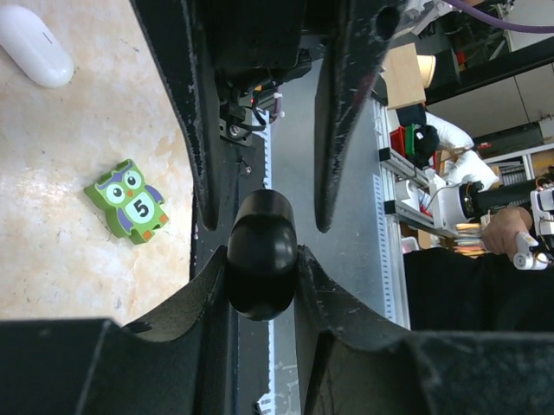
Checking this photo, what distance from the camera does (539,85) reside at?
158.11 inches

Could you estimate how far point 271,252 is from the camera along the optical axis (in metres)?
0.119

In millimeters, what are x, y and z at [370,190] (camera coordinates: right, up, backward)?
(193, 35, -787)

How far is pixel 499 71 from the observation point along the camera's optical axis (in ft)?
13.309

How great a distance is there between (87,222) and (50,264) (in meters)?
0.046

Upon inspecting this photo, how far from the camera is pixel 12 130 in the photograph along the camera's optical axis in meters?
0.284

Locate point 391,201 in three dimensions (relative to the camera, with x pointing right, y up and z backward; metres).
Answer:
(0.249, 0.012, -0.823)

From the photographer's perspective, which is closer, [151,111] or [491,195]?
[151,111]

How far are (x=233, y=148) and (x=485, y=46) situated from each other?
223.56 inches

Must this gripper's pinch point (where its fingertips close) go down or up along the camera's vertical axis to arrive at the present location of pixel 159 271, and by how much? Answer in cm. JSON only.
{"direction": "down", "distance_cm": 4.4}

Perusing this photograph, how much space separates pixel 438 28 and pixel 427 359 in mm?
6632

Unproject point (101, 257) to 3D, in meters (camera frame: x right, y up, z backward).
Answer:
(-0.154, -0.044, -0.323)

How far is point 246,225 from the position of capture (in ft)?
0.410

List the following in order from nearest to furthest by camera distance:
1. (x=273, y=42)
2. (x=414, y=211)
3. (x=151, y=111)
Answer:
(x=273, y=42) < (x=151, y=111) < (x=414, y=211)

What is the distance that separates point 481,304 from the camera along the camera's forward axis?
3.025 ft

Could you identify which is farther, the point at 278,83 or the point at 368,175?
the point at 368,175

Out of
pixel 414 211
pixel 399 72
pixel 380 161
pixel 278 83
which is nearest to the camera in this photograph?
pixel 278 83

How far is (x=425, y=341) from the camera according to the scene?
0.119 ft

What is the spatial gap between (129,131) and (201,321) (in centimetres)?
33.5

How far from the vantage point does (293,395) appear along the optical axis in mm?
480

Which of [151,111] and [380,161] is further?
[380,161]

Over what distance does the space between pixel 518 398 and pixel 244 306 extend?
0.317 ft

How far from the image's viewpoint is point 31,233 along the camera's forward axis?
0.281 metres

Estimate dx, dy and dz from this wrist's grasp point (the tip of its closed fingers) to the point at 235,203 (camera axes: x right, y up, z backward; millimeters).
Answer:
(-47, 24, -314)

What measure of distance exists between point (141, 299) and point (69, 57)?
8.80 inches

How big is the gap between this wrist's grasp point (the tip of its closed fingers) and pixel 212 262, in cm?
3.0

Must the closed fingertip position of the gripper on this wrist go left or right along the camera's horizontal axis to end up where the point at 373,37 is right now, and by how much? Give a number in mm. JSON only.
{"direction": "right", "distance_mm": 35}
